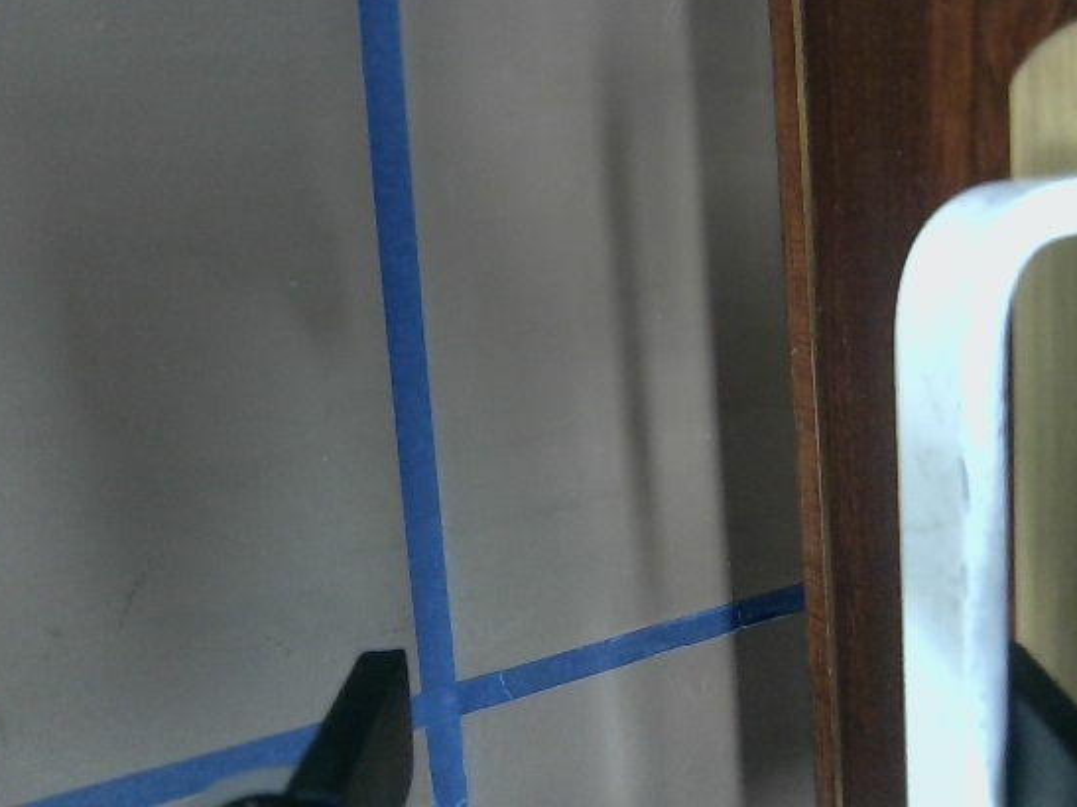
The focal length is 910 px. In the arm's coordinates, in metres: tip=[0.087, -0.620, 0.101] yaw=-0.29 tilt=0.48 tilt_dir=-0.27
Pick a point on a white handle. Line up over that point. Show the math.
White handle: pixel (953, 493)
Spot straight below the gripper: (481, 512)
Offset right in the picture ≈ 0.025 m
Offset up in the picture ≈ 0.036 m
Picture right, in the arm's axes = (cos(yaw), sin(yaw)) = (cos(-0.29), sin(-0.29)) = (0.958, -0.286)
Picture up, in the arm's axes = (-sin(yaw), cos(yaw)) = (0.286, 0.958)
Move = offset right × picture right + offset up × picture up = 0.025 × (0.958, -0.286) + 0.036 × (0.286, 0.958) = (0.034, 0.027) m
Target = tip + move = (0.087, -0.620) + (0.034, 0.027) = (0.121, -0.593) m
Distance to move = √(0.034² + 0.027²) = 0.043 m
Lined up before the move (within 0.02 m)? 0.043 ≥ 0.02, so no
